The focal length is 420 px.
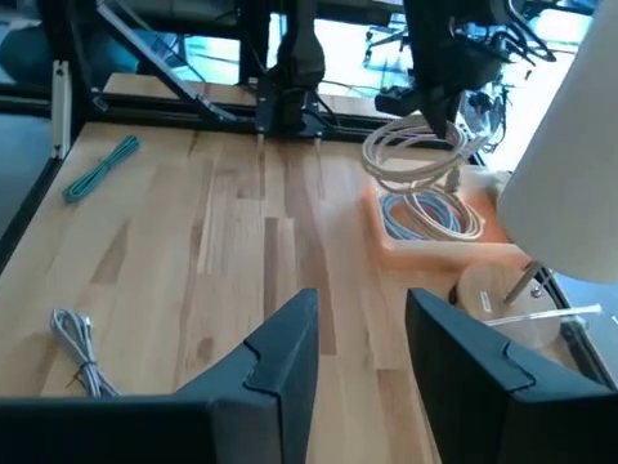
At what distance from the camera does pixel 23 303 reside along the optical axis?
0.494 m

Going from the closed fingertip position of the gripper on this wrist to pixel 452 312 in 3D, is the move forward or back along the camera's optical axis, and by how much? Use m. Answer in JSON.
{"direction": "back", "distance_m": 0.022}

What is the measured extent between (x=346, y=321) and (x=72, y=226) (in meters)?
0.397

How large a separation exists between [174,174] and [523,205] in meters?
0.522

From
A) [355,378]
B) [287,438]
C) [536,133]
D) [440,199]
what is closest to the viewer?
[287,438]

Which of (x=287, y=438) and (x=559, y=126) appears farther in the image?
(x=559, y=126)

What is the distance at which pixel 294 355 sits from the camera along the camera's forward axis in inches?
2.73

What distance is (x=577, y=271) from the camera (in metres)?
0.386

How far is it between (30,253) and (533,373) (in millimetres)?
620

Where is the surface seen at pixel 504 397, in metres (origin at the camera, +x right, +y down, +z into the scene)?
(0.028, 0.023, 0.057)

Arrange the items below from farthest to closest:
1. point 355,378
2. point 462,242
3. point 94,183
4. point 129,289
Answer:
1. point 94,183
2. point 462,242
3. point 129,289
4. point 355,378

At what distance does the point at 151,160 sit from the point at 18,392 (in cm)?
39.6

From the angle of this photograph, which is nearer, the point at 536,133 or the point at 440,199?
the point at 536,133

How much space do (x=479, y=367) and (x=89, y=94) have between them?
811 mm

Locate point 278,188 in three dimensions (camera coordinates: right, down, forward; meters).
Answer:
(-0.049, -0.072, 0.697)

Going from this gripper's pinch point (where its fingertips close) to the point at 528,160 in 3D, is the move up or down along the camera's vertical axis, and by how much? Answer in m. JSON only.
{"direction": "up", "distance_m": 0.090}

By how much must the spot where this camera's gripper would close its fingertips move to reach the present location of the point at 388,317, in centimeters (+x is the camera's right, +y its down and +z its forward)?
(8.9, 9.4, 43.5)

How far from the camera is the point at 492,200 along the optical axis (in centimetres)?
74.2

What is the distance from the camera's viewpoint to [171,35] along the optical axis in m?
1.064

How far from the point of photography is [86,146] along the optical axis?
2.325 ft

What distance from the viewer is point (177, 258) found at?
56.9 centimetres

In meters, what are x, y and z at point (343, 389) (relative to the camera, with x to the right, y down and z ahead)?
(0.039, 0.178, 0.467)

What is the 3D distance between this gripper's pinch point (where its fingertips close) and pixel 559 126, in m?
0.344

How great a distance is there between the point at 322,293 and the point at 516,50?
37.9 centimetres

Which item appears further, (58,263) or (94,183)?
(94,183)

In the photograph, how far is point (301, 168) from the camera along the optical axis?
0.745 meters

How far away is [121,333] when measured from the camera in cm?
48.3
